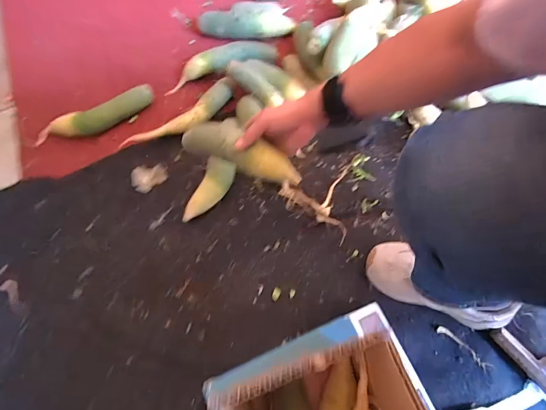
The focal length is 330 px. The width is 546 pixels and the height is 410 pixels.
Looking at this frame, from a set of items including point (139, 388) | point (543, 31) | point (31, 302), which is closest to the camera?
point (543, 31)

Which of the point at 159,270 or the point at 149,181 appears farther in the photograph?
the point at 149,181

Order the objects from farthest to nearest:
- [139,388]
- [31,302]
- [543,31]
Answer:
1. [31,302]
2. [139,388]
3. [543,31]

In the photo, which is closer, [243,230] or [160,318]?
[160,318]

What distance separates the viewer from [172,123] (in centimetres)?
71.2

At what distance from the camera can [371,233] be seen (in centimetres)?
64.6

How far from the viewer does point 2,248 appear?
2.146 ft

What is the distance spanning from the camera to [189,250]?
2.055 feet

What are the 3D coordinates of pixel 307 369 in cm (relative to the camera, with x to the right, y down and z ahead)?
(2.4, 11.5, 22.9)

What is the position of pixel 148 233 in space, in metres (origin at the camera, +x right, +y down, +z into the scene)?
(-0.242, 0.055, 0.640)

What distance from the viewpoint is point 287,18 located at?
0.849 meters

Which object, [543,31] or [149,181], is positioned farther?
[149,181]

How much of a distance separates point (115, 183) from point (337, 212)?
1.525 ft

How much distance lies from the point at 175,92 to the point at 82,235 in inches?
14.76

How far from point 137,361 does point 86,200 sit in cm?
33.9

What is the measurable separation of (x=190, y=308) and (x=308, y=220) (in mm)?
272

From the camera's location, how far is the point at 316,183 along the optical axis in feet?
2.225

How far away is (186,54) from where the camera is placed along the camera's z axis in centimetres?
84.4

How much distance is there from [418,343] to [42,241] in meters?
0.734

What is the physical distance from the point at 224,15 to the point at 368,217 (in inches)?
23.75

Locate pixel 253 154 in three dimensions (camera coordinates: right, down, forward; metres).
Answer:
(-0.030, -0.075, 0.490)

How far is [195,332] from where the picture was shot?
0.570 meters

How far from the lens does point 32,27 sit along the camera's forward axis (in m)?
0.857
